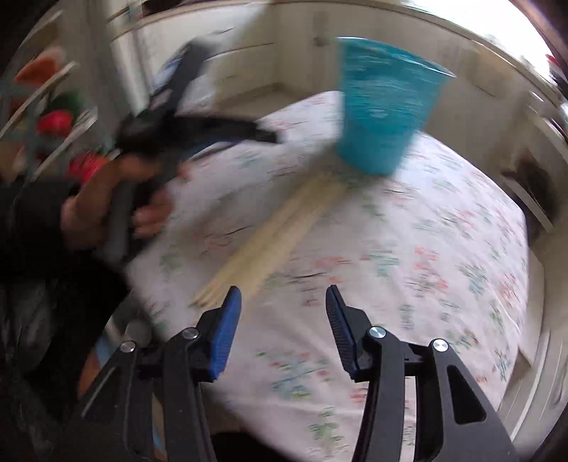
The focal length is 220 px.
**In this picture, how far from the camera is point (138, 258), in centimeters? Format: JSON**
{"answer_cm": 19.4}

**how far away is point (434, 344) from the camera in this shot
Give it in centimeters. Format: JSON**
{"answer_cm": 6.2}

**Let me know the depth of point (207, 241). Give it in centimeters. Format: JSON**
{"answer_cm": 20.4}

